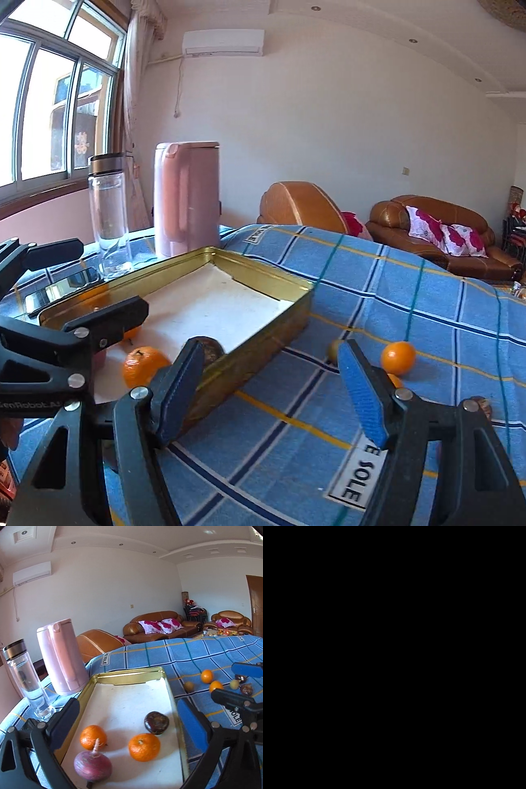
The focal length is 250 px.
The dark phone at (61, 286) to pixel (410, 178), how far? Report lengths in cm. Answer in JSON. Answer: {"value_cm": 311.9}
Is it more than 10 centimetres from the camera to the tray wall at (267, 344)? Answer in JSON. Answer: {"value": true}
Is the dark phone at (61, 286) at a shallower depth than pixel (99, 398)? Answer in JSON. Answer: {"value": false}
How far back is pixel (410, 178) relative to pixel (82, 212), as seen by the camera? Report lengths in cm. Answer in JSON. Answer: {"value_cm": 112.1}
